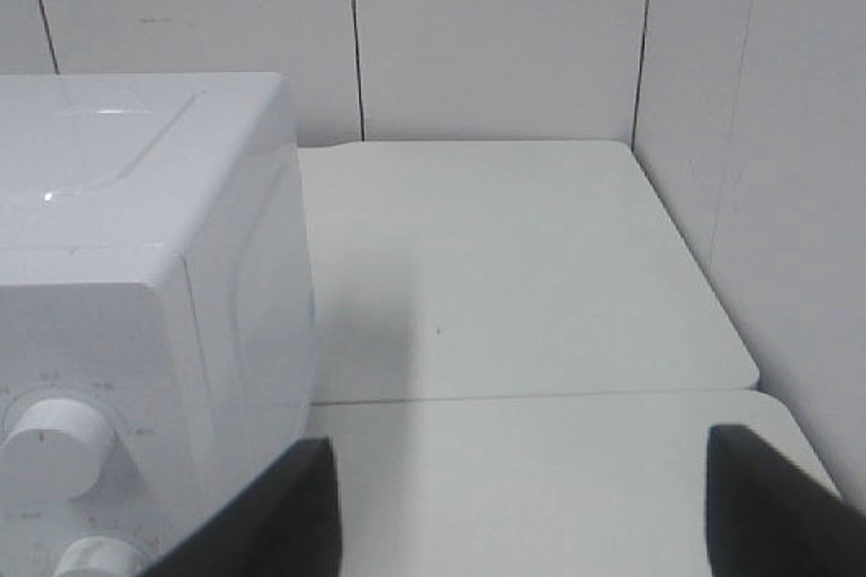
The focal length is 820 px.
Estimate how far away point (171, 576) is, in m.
0.082
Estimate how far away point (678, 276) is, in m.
0.824
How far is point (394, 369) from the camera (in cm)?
67.9
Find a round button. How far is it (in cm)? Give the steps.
Position in the image: (58, 446)
Endpoints: (34, 493), (80, 402)
Size in pixels = √((80 - 34)² + (493 - 402)²) = 102 px
True size ≈ 3.9 cm
Depth = focal length · true size / size in pixels = 820 · 3.9 / 102 = 31.4 cm
